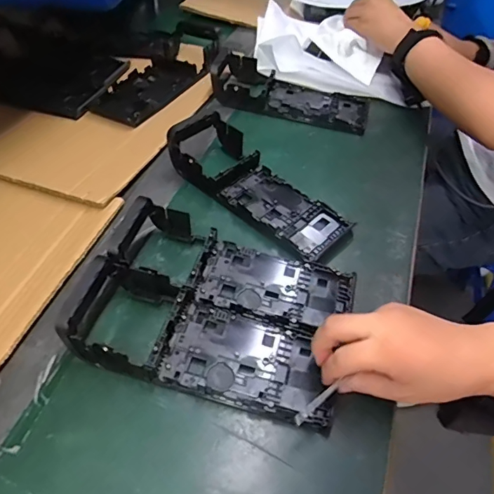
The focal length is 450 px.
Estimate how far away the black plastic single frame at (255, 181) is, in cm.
48.1
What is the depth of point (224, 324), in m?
0.354
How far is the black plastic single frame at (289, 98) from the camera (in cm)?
62.2
